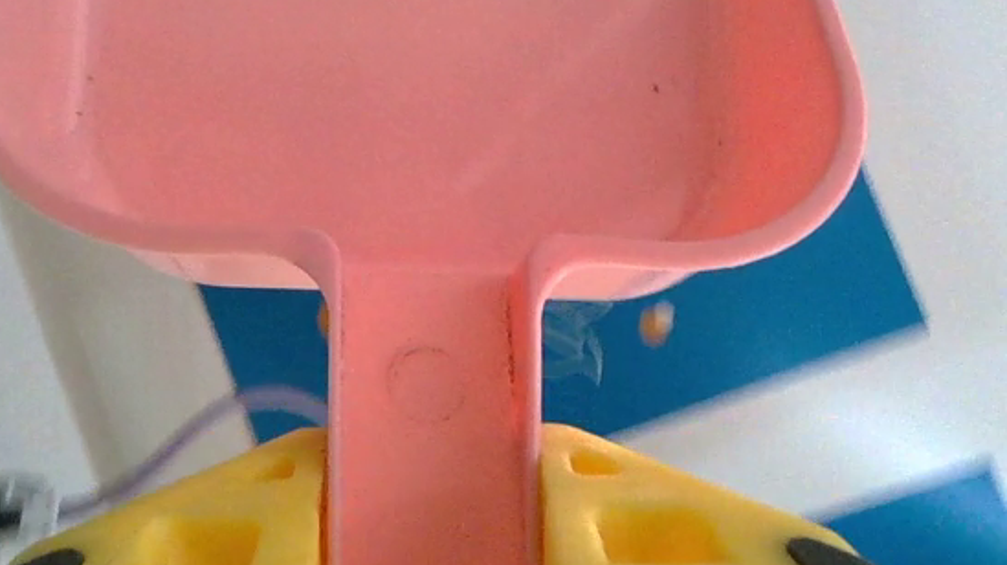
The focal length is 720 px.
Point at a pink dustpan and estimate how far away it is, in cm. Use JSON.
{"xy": [453, 44], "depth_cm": 14.7}
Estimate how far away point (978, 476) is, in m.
0.617
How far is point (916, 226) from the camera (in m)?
0.624
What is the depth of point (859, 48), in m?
0.630
